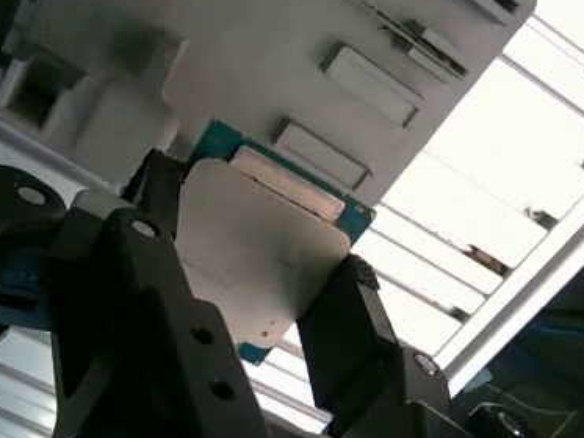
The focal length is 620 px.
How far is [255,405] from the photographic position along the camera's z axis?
78 millimetres

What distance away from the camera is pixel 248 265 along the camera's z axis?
0.148 m

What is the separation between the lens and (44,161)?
1.148 ft

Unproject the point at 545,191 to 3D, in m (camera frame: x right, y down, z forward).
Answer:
(0.149, -0.015, 0.392)

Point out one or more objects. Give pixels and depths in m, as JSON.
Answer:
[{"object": "cpu", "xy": [263, 246], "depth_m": 0.146}, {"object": "grey fixture plate", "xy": [340, 19], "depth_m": 0.330}]

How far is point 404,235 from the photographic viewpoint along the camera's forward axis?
394mm

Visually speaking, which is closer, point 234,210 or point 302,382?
point 234,210

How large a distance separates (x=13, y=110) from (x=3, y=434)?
265 mm

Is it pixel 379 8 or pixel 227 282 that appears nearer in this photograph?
pixel 227 282

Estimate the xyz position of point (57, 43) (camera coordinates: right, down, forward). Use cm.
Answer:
(-12.3, -9.3, 31.9)

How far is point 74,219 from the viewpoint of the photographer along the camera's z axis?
0.112 m

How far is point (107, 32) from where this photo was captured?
0.319m

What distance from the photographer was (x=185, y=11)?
1.050 feet

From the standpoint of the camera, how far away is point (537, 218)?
0.399 meters

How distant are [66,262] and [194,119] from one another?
25.1 centimetres

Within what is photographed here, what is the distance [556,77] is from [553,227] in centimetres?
9.3

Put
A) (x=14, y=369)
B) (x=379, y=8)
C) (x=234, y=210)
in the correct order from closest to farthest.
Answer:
(x=234, y=210)
(x=379, y=8)
(x=14, y=369)

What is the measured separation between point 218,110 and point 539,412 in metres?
1.457
